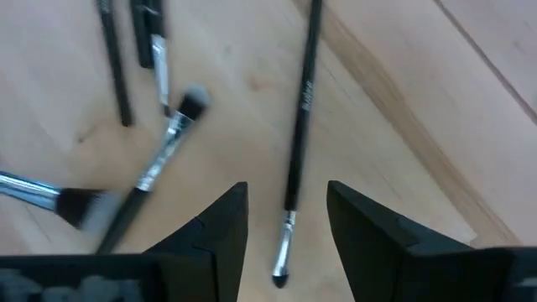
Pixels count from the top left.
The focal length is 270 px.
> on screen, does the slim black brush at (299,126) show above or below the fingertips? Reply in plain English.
The slim black brush at (299,126) appears above the fingertips in the photo.
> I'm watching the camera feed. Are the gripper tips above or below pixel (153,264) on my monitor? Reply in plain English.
In the picture, the gripper tips are above pixel (153,264).
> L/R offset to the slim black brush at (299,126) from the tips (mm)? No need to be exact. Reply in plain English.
It's 4 millimeters right.
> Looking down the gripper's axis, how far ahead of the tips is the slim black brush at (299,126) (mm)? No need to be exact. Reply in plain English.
22 millimeters ahead.
